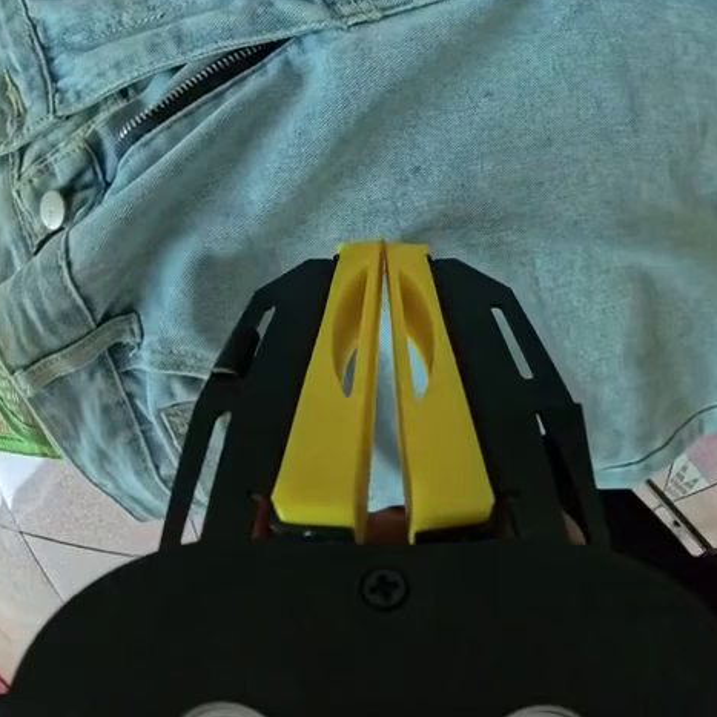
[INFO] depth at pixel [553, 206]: 20.7 centimetres.
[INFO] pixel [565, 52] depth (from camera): 17.3 centimetres.
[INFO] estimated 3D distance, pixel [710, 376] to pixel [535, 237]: 17.8 centimetres.
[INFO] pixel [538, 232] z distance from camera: 21.2 centimetres.
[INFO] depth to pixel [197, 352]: 22.2 centimetres.
